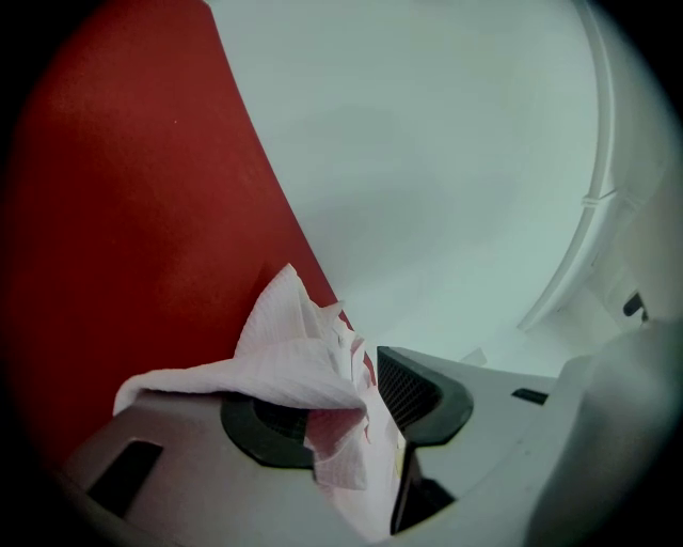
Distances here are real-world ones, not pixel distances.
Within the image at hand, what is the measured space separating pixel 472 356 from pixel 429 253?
4.482ft

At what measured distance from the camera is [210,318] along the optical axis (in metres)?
0.072

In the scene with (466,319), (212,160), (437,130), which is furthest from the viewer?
(466,319)

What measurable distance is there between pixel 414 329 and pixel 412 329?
0.44 inches

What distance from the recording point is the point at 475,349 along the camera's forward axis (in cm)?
107.2

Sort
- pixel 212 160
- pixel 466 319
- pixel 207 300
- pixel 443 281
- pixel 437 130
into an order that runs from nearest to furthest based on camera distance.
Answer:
pixel 207 300, pixel 212 160, pixel 437 130, pixel 443 281, pixel 466 319

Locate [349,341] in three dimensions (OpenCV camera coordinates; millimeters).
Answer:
(9, 173, 372)

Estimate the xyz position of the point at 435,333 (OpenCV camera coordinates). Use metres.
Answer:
(0.428, 0.304, 0.680)

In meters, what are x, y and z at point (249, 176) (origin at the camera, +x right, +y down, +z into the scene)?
(-0.108, -0.104, 0.149)

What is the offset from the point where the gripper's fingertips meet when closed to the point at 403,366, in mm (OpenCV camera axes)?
(25, 1, -30)

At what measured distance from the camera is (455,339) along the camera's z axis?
2.580 feet

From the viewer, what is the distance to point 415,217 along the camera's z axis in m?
0.307

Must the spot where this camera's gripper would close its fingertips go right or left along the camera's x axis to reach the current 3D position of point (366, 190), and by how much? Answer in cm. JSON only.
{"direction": "right", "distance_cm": 2.8}

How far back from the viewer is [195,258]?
73 millimetres

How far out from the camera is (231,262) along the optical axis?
0.102 m

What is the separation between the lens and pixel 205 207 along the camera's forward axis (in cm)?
8.6

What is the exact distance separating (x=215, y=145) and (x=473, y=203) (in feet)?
1.481

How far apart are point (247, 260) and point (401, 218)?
0.284 metres

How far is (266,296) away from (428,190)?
32.1 cm

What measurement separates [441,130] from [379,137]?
11.7 centimetres

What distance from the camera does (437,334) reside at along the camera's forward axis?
2.267 ft

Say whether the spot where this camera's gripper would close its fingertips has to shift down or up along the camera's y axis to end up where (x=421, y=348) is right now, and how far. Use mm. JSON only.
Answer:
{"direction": "down", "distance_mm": 372}

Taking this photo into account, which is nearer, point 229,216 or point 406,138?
point 229,216

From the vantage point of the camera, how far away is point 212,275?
3.27 inches

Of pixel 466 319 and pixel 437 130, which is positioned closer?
pixel 437 130

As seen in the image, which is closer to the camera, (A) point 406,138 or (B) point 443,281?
(A) point 406,138

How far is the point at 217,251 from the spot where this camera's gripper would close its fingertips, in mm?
116
